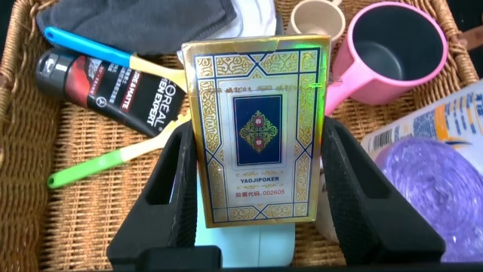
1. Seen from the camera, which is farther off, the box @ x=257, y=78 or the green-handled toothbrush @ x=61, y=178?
the green-handled toothbrush
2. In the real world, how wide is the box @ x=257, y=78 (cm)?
5.6 cm
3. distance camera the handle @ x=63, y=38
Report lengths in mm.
226 mm
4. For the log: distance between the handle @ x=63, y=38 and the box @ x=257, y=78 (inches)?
8.8 in
